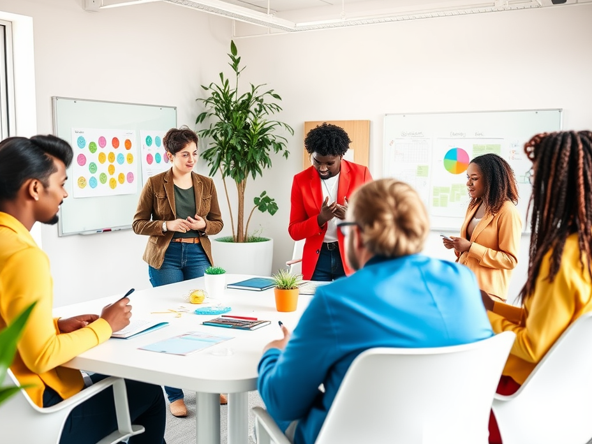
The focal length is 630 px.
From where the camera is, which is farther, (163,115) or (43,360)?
(163,115)

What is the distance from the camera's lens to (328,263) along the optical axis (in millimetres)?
3439

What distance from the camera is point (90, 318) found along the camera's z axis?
2083mm

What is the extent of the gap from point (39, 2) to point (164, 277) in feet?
7.17

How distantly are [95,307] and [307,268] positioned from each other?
1.33m

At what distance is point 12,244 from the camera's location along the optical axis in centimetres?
171

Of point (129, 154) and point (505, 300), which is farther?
point (129, 154)

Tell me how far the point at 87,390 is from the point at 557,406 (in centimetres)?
133

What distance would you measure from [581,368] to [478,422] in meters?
0.44

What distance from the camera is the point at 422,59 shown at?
5.54 meters

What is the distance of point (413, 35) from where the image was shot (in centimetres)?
556

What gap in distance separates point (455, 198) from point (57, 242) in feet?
10.7

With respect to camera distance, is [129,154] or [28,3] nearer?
[28,3]

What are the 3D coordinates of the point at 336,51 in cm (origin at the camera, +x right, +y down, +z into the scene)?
(38, -159, 591)

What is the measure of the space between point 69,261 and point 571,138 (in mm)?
3771

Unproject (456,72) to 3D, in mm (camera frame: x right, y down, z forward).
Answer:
(1371, -1278, 5423)

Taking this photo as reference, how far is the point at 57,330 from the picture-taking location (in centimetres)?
201

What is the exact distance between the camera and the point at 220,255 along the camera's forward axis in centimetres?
588

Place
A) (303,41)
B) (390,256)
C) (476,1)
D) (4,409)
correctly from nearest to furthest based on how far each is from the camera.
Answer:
(390,256) → (4,409) → (476,1) → (303,41)

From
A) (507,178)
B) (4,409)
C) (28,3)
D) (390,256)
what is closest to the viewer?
(390,256)

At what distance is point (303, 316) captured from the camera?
54.8 inches

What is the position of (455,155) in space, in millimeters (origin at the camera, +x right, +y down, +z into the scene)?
(1375, -575, 5472)

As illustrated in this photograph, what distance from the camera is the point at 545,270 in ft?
5.64
